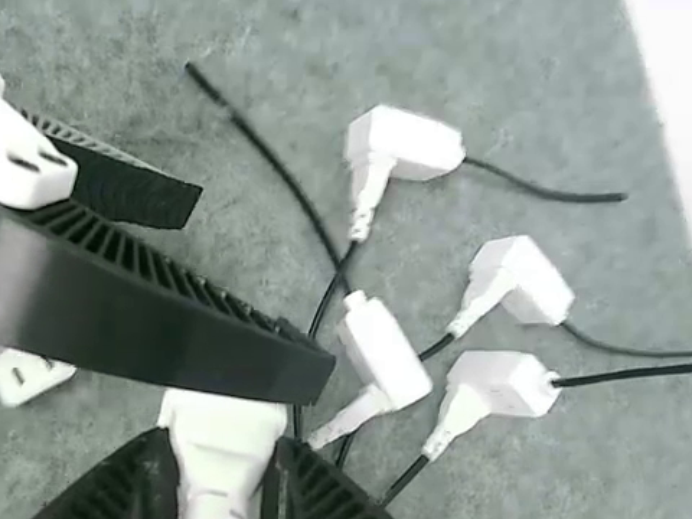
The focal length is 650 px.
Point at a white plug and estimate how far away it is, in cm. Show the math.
Position in the image: (511, 273)
Edge pixels: (501, 239), (510, 313)
Span in the image = √((510 − 501)² + (313 − 239)²) = 75 px
Real span ≈ 3.9 cm
Depth = focal length × real span / span in the image = 650 × 3.9 / 75 = 33.8 cm
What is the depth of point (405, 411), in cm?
33.2
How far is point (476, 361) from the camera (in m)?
0.33
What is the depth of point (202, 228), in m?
0.29
